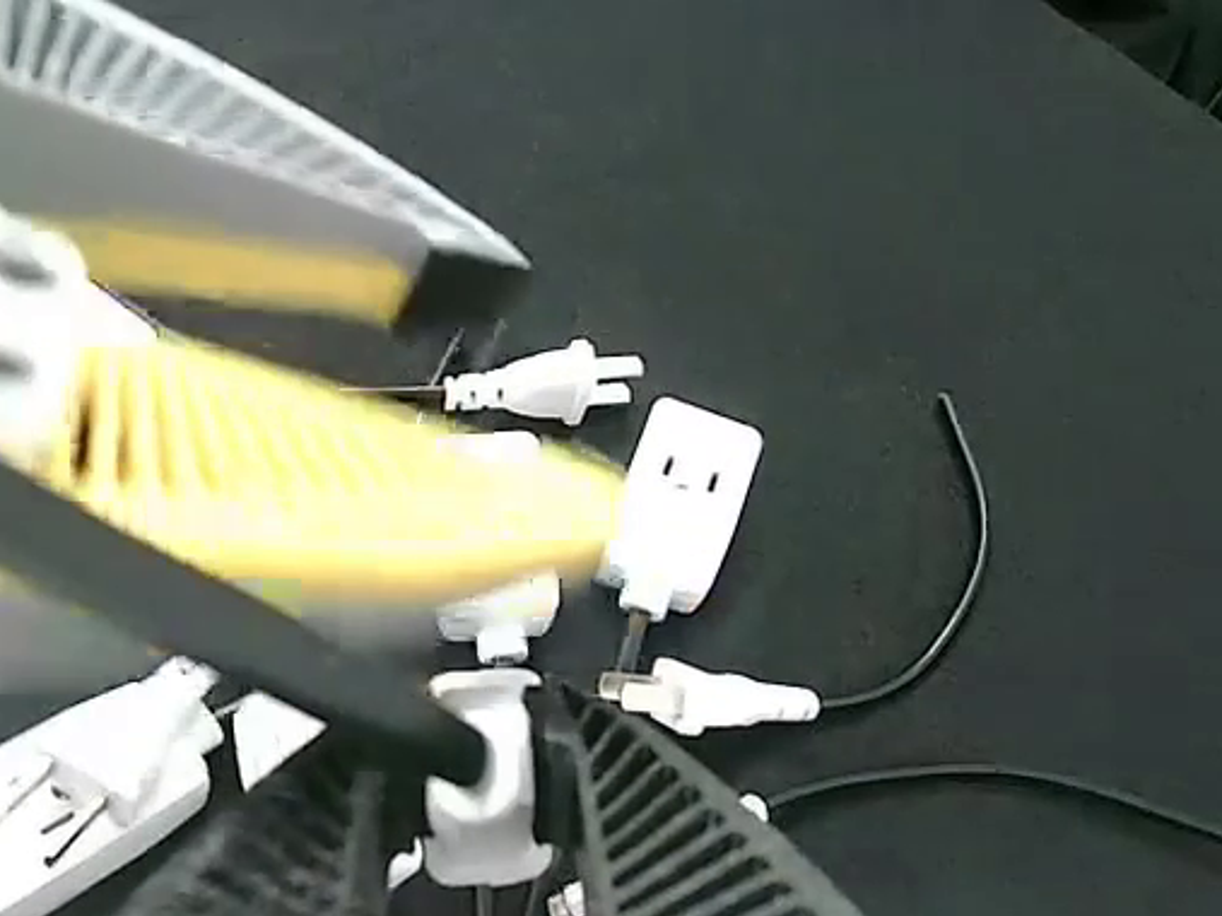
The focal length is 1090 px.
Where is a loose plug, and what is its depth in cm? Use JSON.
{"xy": [545, 382], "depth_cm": 27.7}
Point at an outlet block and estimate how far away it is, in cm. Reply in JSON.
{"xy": [683, 492], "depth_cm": 26.9}
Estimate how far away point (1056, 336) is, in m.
0.340
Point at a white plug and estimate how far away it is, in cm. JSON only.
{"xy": [507, 801], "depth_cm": 12.3}
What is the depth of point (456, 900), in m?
0.234
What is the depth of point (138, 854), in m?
0.223
